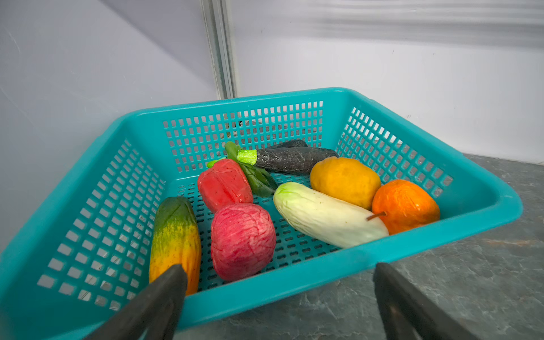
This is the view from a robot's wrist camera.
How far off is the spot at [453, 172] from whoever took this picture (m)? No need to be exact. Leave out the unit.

0.18

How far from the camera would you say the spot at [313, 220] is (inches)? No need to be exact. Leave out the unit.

8

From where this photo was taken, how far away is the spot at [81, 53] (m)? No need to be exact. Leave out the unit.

0.20

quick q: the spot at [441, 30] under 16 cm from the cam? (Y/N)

N

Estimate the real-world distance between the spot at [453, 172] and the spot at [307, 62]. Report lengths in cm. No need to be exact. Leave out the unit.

31

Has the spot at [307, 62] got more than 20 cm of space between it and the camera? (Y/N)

Y

